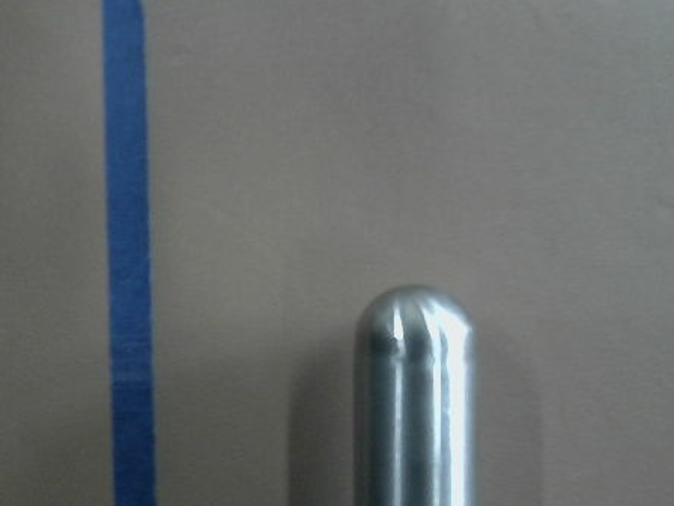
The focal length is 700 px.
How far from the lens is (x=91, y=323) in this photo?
162 millimetres

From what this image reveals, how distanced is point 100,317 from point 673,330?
128 millimetres

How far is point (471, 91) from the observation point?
0.15 metres

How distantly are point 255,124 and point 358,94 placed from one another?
0.079ft

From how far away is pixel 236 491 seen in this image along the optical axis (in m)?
0.16

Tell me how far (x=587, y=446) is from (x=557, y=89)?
79 millimetres

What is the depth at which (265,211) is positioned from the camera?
15.8 cm

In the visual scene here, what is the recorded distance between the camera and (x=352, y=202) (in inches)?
6.15

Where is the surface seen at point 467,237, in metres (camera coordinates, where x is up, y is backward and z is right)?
(0.004, -0.155, 0.029)

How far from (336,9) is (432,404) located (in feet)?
0.29

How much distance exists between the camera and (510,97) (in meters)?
0.15

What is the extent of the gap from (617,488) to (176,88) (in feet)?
0.44

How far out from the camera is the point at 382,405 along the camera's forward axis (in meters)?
0.15

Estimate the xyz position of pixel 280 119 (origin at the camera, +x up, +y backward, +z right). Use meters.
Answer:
(0.030, -0.156, -0.013)

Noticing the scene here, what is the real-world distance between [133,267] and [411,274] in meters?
0.06

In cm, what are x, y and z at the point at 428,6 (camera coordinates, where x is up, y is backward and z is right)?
(5.5, -15.2, 2.0)

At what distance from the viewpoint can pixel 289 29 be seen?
0.509 ft

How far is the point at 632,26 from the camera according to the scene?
0.15 m
